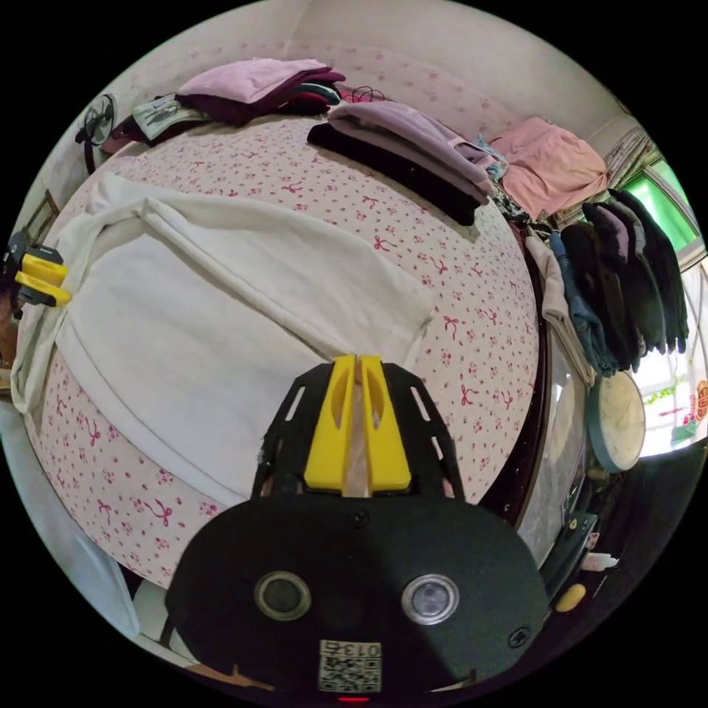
**closer to camera: the surface at <231, 498> or the surface at <282, 259>?**
the surface at <231, 498>

**Can you tell how far the surface at <400, 322> is from the camera (cm)?**
about 19.4 cm

**Which of these two is further from the camera: the surface at <526, 476>, the surface at <321, 235>?**
the surface at <526, 476>

**Is the distance from the camera to the surface at <288, 271> smaller than the distance from the camera to the surface at <220, 422>?**
no

**Measure how far the surface at <220, 422> and the surface at <288, 271> are from each other. (Unit: cm)**
about 13.9 cm

